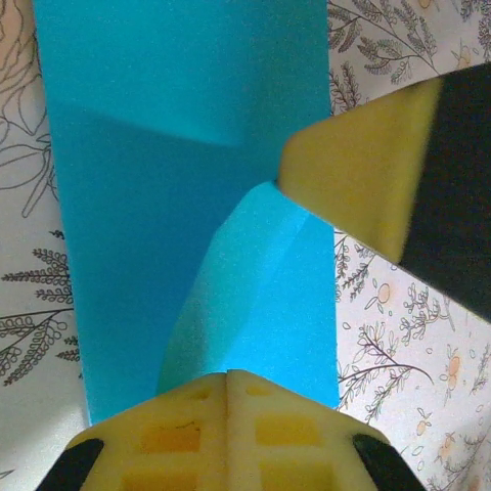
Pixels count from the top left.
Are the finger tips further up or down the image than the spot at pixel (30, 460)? Up.
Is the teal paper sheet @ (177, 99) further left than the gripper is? Yes.
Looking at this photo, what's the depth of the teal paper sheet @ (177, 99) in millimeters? 103 millimeters.
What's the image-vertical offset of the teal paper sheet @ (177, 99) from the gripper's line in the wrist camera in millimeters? Up by 61 millimeters.
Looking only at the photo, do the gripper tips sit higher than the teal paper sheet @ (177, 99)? No.
